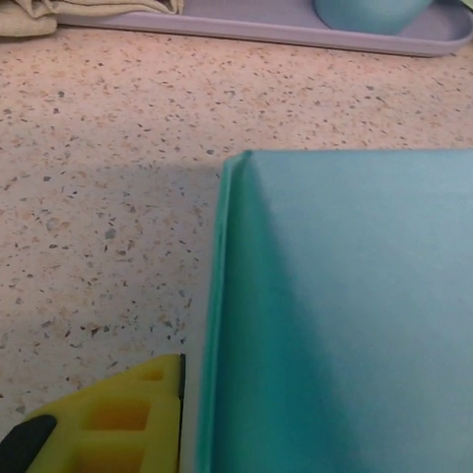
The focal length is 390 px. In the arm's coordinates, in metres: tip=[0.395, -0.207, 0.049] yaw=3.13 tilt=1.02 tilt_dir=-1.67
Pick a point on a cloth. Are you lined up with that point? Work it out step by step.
Cloth: at (14, 19)
Where the gripper would land if lowered vertically: (179, 400)
Gap right in the image ≈ -0.088 m
Gap up in the image ≈ 0.167 m
Image right, in the arm's axes = (cos(yaw), sin(yaw)) = (cos(3.13), sin(3.13)) = (-1.000, 0.012)
Image up, in the arm's axes = (-sin(yaw), cos(yaw)) = (-0.012, -1.000)
Move = gap right × image right + gap up × image up = -0.088 × (-1.000, 0.012) + 0.167 × (-0.012, -1.000) = (0.086, -0.168) m
New position = tip + move = (0.395, -0.207) + (0.086, -0.168) = (0.481, -0.375) m
Length of the move = √(0.086² + (-0.168)²) = 0.189 m
Lined up (within 0.02 m)? 0.189 ≥ 0.02, so no
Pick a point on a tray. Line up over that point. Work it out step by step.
Tray: at (290, 22)
Where the gripper would land if lowered vertically: (179, 400)
Gap right in the image ≈ 0.062 m
Gap up in the image ≈ 0.217 m
Image right, in the arm's axes = (cos(yaw), sin(yaw)) = (cos(3.13), sin(3.13)) = (-1.000, 0.012)
Image up, in the arm's axes = (-sin(yaw), cos(yaw)) = (-0.012, -1.000)
Move = gap right × image right + gap up × image up = 0.062 × (-1.000, 0.012) + 0.217 × (-0.012, -1.000) = (-0.065, -0.216) m
New position = tip + move = (0.395, -0.207) + (-0.065, -0.216) = (0.330, -0.423) m
Length of the move = √((-0.065)² + (-0.216)²) = 0.226 m
Lined up to begin with (within 0.02 m)? 0.226 ≥ 0.02, so no
